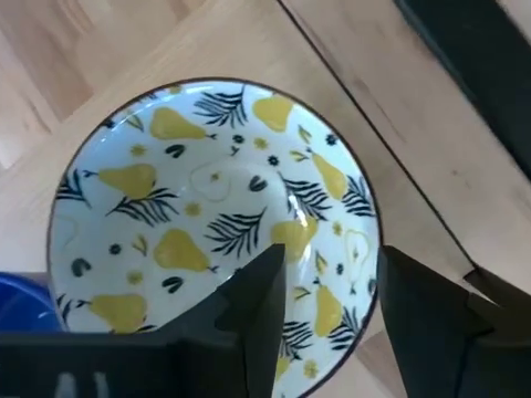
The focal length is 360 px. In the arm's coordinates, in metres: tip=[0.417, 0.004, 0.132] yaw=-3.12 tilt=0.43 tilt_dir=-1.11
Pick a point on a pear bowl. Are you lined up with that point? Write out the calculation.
Pear bowl: pixel (170, 210)
Spot straight below the gripper: (345, 256)
Gap right in the picture ≈ -0.075 m
Gap up in the picture ≈ 0.018 m
Picture right, in the arm's axes = (cos(yaw), sin(yaw)) = (cos(-3.12), sin(-3.12)) = (-1.000, -0.022)
Picture up, in the arm's axes = (-sin(yaw), cos(yaw)) = (0.022, -1.000)
Move = gap right × picture right + gap up × picture up = -0.075 × (-1.000, -0.022) + 0.018 × (0.022, -1.000) = (0.075, -0.016) m
Goal = tip + move = (0.417, 0.004) + (0.075, -0.016) = (0.492, -0.012) m
Length of the move = √(0.075² + (-0.016)²) = 0.077 m
Lined up (within 0.02 m)? 0.077 ≥ 0.02, so no
